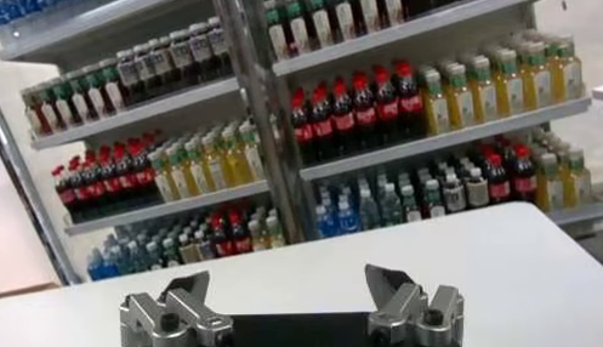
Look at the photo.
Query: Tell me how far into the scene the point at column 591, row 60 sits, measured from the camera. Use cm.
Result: 146.2
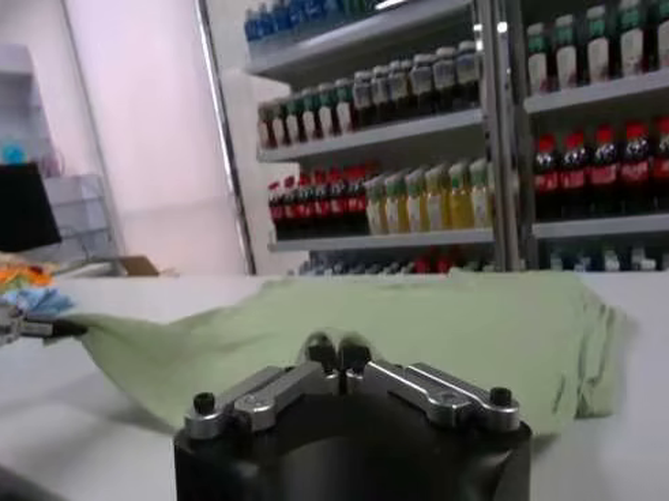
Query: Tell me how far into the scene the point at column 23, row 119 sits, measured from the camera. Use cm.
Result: 336.2
